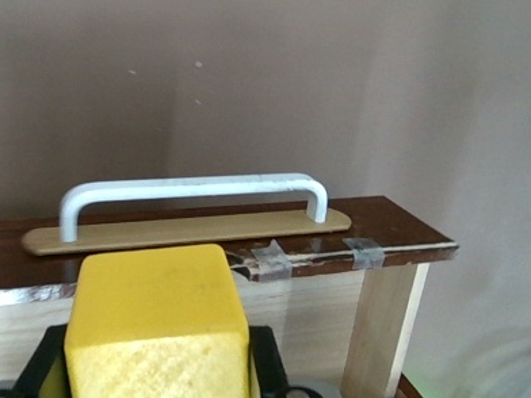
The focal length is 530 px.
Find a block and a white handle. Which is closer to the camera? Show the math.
Block: at (156, 343), depth ≈ 14.1 cm
White handle: at (225, 184), depth ≈ 30.9 cm
Compare the depths: 14.1 < 30.9
Answer: block
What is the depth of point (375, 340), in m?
0.400
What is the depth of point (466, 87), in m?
0.525
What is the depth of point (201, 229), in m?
0.319
